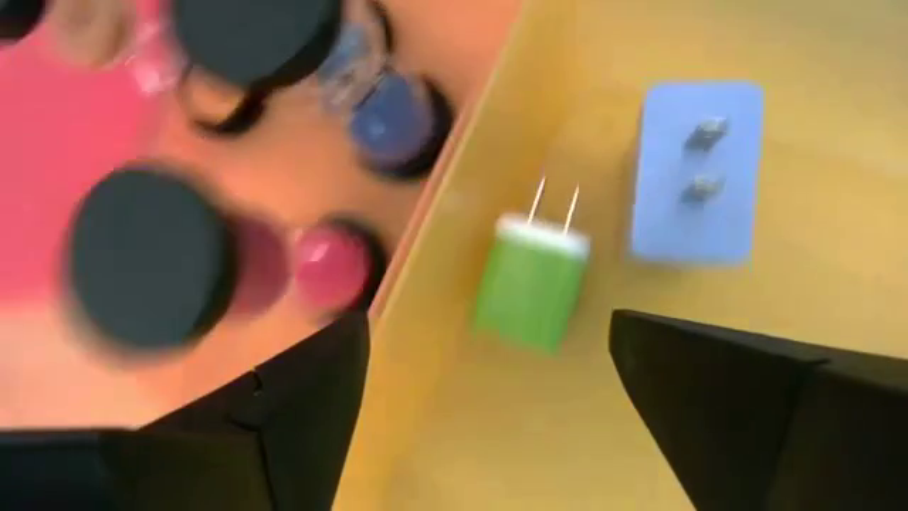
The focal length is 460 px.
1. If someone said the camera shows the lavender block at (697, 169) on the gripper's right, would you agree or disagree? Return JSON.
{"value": "agree"}
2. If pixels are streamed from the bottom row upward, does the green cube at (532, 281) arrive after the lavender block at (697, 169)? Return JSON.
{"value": "no"}
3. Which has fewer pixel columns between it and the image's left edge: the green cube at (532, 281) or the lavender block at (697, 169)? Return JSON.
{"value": "the green cube"}
